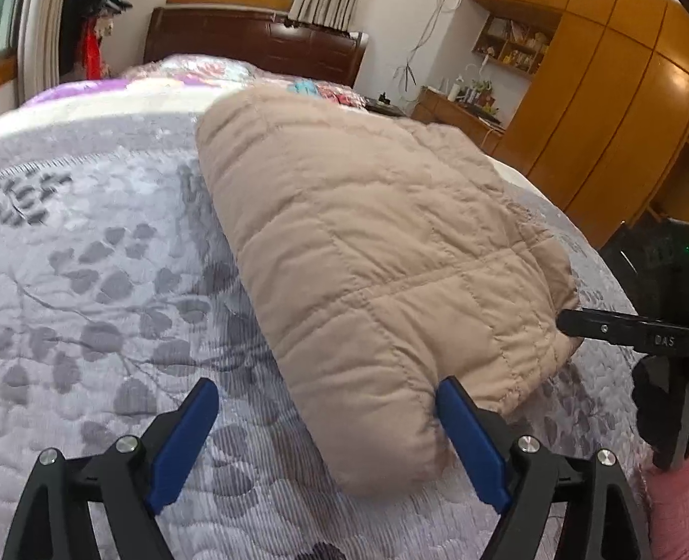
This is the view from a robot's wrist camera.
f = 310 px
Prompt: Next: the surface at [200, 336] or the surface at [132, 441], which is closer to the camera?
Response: The surface at [132, 441] is closer.

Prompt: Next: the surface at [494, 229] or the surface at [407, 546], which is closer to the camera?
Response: The surface at [407, 546] is closer.

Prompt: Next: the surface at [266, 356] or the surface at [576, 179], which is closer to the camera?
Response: The surface at [266, 356] is closer.

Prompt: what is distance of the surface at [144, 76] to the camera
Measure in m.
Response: About 1.345 m.

